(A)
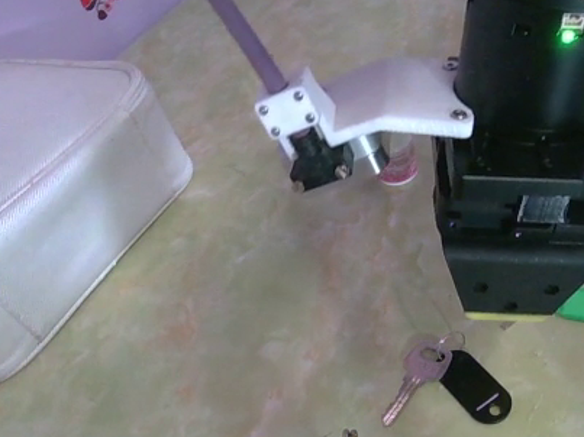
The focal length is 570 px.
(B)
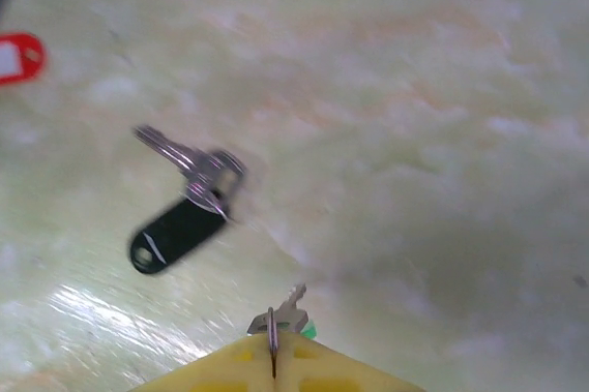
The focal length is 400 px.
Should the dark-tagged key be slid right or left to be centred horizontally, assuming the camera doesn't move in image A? Left.
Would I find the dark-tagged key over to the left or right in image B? Left.
